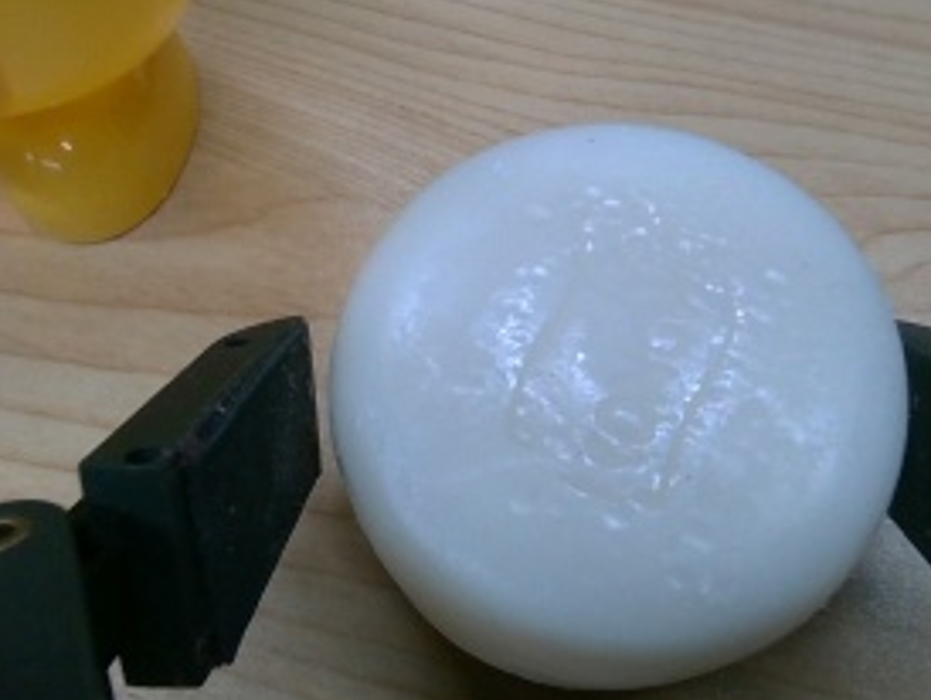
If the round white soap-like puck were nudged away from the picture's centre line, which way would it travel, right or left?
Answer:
right
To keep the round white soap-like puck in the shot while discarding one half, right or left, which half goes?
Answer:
left
